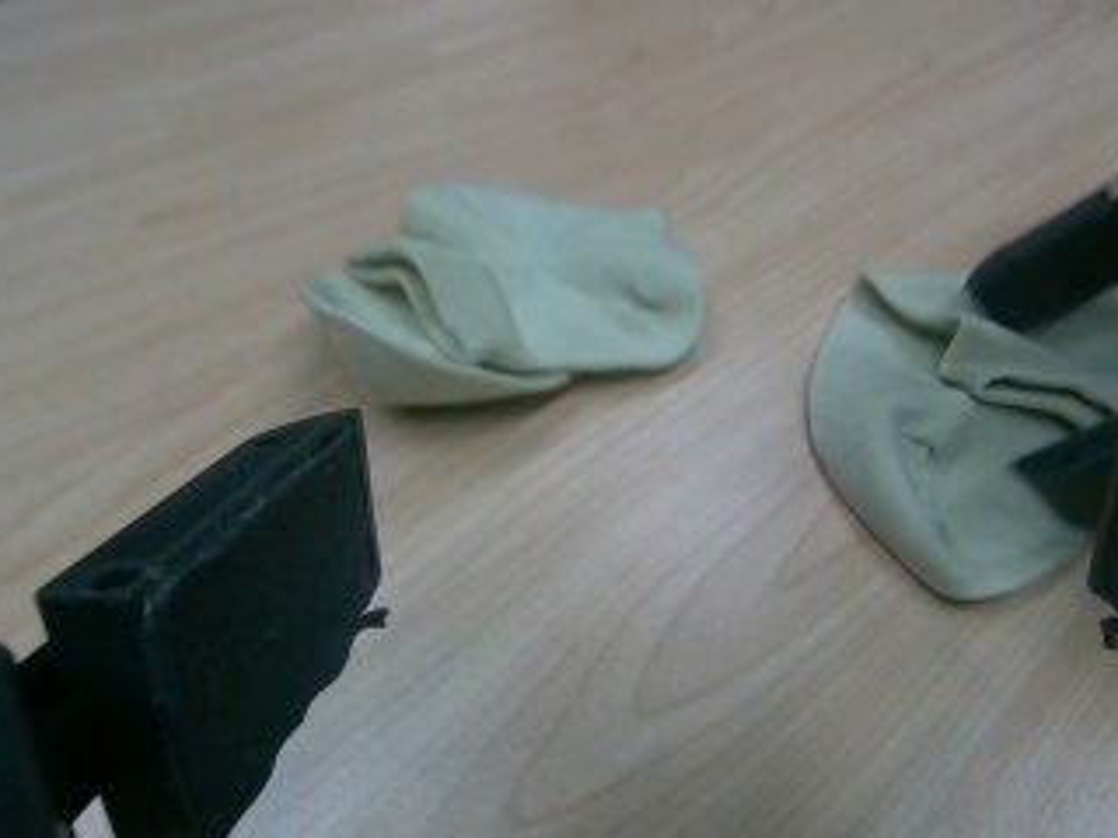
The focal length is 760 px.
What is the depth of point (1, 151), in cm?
27.6
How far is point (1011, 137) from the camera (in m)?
0.30
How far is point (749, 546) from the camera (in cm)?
16.5
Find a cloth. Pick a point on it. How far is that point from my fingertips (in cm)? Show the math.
Where the fingertips would meet: pixel (728, 469), depth ≈ 11.4 cm
Cloth: pixel (522, 291), depth ≈ 20.6 cm
Ahead = object depth - fingertip depth = 20.6 - 11.4 = 9.2 cm
Right of the fingertips ≈ -4.8 cm
Down from the fingertips ≈ -4.2 cm
Straight-line distance = √(ahead² + right² + down²) = √(9.2² + (-4.8)² + (-4.2)²) = 11.2 cm
